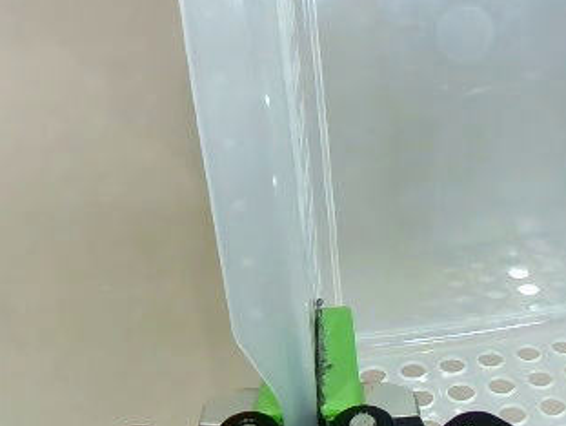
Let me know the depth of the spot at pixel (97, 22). About 19.0cm.
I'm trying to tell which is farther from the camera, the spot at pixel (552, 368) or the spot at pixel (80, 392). The spot at pixel (80, 392).
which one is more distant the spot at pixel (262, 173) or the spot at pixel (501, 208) The spot at pixel (501, 208).
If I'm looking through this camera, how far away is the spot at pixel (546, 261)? About 20.0cm.
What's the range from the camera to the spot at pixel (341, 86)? About 18.9cm.
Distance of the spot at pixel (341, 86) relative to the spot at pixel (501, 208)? About 6.4cm.
